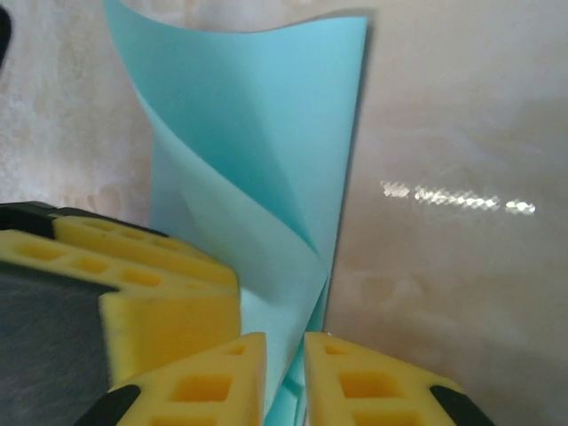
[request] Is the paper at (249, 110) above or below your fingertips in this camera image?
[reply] Above
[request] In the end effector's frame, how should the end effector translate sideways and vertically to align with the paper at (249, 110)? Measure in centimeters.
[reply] Left 1.1 cm and up 5.5 cm
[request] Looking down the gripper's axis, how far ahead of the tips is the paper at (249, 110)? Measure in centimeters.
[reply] Approximately 4.3 cm
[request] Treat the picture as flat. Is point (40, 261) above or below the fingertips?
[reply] Above
